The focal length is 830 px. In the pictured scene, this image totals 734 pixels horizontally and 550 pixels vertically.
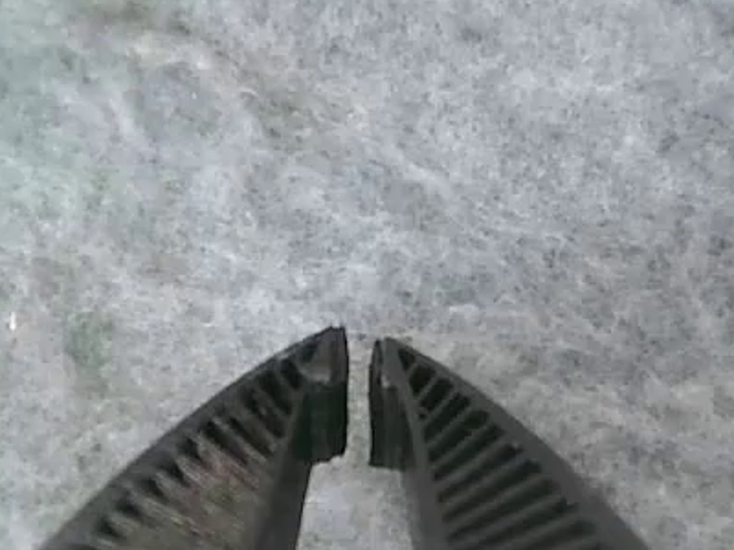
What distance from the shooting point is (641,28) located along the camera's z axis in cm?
13.9

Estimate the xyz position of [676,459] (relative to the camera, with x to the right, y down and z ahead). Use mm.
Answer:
(50, 30, 134)

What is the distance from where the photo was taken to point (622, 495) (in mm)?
135

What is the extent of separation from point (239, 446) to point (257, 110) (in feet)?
0.203

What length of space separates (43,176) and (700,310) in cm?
11.1

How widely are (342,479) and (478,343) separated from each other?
3.1cm

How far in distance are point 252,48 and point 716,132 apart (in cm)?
8.1

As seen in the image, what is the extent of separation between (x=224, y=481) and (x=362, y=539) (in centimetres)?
4.7

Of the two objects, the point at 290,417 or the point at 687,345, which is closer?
the point at 290,417

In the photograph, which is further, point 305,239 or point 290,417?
point 305,239

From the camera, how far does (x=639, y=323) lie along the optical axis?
13.6cm

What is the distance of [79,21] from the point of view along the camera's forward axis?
0.465ft

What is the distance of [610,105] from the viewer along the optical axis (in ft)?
0.455

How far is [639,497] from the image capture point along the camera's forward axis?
134mm

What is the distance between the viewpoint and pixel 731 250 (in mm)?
136

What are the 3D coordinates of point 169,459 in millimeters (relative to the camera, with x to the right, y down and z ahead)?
(-23, 21, 99)

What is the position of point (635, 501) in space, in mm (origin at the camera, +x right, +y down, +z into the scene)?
(44, 37, 134)

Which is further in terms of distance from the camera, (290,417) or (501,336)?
(501,336)

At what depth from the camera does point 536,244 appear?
0.138m

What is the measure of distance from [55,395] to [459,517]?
76 mm

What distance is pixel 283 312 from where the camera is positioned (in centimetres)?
13.8
